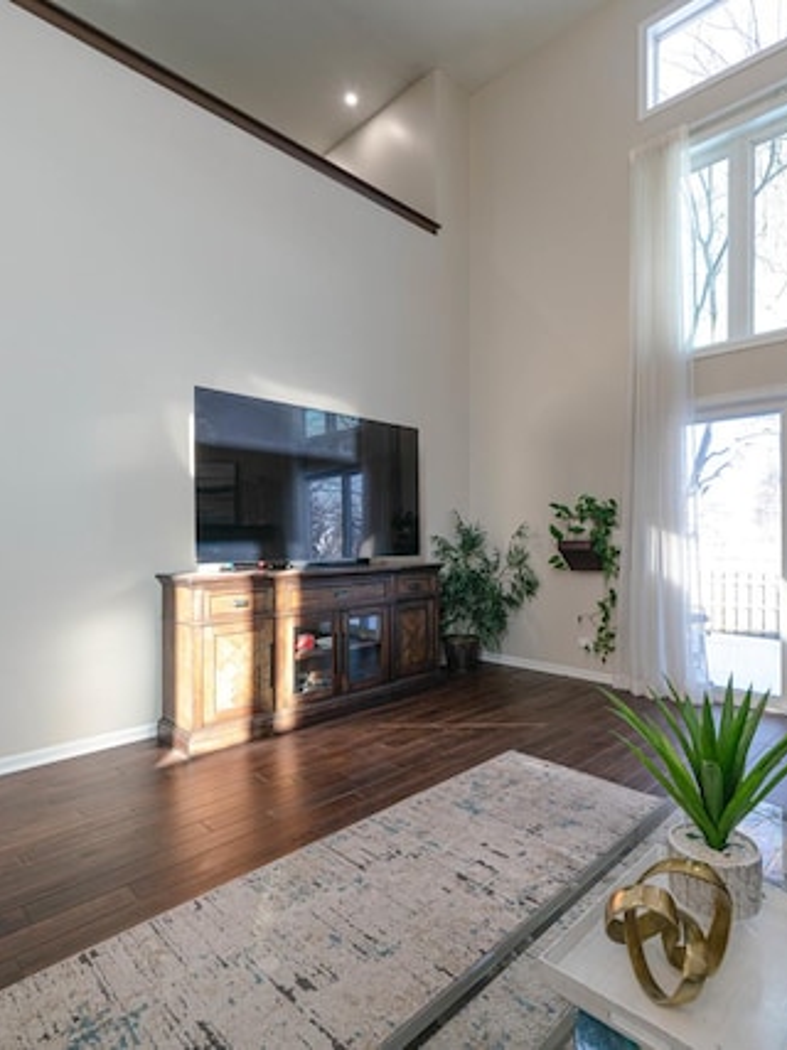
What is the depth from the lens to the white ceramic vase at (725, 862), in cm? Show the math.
Edges: (675, 824), (759, 908)
True size across the line of sight ≈ 24.3 cm
Size in the image = √((759 - 675)² + (908 - 824)²) = 119 px
Focal length ≈ 580 px
Distance = focal length · true size / size in the image = 580 · 24.3 / 119 = 118.4 cm
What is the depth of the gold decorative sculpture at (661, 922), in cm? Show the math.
Edges: (619, 886), (693, 1000)
True size across the line of sight ≈ 23.5 cm
Size in the image = √((693 - 619)² + (1000 - 886)²) = 136 px
Distance = focal length · true size / size in the image = 580 · 23.5 / 136 = 100.2 cm
